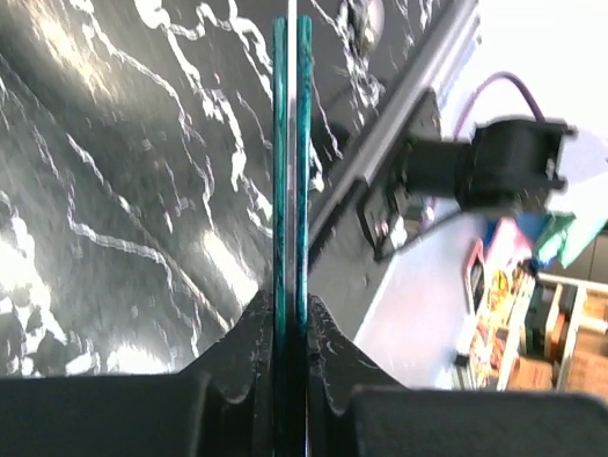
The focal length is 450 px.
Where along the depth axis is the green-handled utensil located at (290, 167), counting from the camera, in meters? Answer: about 0.102 m
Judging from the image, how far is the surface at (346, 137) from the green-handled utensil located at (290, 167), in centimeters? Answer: about 30.1 cm
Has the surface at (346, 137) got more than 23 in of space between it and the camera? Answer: nope
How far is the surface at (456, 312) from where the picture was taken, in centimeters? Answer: about 77.1 cm
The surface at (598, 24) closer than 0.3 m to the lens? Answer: nope
